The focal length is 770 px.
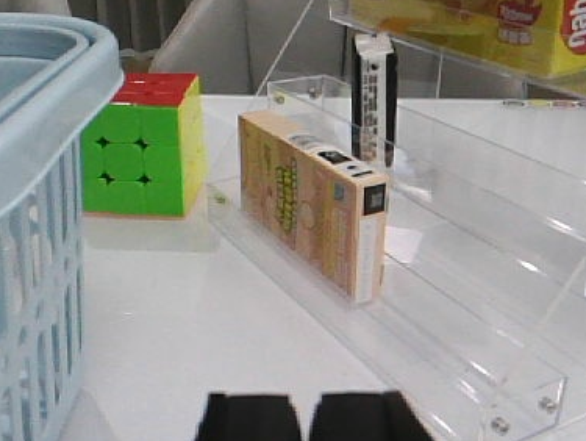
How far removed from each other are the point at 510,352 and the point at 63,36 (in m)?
0.293

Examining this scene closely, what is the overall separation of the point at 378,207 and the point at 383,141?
5.2cm

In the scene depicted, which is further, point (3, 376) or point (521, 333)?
point (521, 333)

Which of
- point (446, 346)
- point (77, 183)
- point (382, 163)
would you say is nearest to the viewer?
point (77, 183)

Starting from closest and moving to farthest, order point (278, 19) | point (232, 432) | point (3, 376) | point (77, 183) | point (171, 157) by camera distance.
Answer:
1. point (232, 432)
2. point (3, 376)
3. point (77, 183)
4. point (171, 157)
5. point (278, 19)

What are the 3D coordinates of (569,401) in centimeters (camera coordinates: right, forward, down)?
(14.6, 40.6, 9.5)

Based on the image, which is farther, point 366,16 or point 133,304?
point 366,16

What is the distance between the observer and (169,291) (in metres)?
0.502

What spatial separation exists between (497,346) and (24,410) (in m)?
0.265

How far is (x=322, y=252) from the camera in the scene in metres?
0.490

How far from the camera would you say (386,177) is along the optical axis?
0.453 m

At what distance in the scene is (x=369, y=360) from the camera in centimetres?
43.5

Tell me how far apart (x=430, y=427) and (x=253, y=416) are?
0.303 meters

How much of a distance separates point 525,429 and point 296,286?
178mm

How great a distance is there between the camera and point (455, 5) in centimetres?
47.0

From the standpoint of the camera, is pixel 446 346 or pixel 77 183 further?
pixel 446 346

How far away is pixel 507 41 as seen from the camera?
17.42 inches

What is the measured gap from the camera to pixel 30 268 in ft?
0.953

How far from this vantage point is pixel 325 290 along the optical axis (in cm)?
49.7

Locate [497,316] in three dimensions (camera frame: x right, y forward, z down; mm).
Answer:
(127, 477, 60)

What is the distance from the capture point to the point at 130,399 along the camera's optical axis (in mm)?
404

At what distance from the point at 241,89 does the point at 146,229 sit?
493 millimetres

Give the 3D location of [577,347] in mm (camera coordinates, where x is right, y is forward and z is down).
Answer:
(166, 450, 74)
